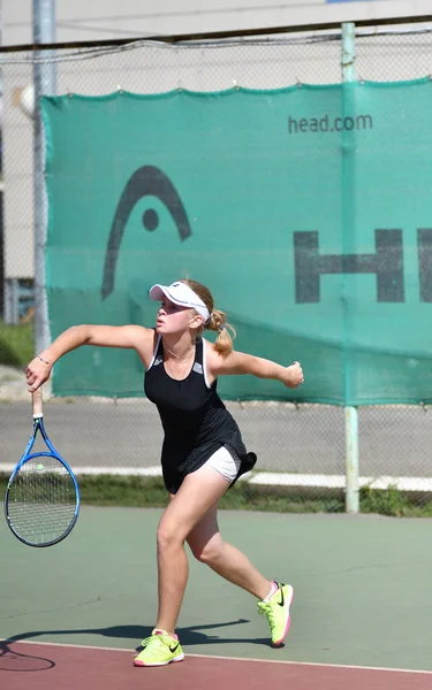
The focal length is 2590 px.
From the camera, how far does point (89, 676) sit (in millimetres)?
9641

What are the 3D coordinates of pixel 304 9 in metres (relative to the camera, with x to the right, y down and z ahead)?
(1.23, -4.66, 35.94)

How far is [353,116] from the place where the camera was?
16.4 meters

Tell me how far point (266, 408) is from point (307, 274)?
253 centimetres

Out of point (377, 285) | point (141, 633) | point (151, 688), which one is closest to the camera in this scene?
point (151, 688)

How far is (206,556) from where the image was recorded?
10516mm

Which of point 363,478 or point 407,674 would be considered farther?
point 363,478

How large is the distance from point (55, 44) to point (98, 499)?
10.3 ft

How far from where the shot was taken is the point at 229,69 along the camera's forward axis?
19.8 metres

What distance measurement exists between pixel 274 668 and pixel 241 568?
0.86m

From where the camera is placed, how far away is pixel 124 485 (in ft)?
58.7

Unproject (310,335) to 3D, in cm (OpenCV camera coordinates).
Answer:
(61, -6, 1662)

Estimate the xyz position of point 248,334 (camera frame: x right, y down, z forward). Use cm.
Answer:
(21, -7, 1691)

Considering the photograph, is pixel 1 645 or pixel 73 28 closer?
pixel 1 645

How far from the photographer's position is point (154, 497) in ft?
57.7

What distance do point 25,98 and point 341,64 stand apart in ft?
21.2

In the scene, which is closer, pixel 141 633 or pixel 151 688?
pixel 151 688

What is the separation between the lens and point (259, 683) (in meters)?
9.39

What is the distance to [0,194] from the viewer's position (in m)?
60.5

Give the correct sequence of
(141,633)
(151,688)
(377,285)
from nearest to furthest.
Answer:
(151,688) < (141,633) < (377,285)

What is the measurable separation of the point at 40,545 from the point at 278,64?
346 inches

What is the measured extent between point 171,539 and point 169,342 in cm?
86

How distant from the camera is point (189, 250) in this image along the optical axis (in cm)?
1711
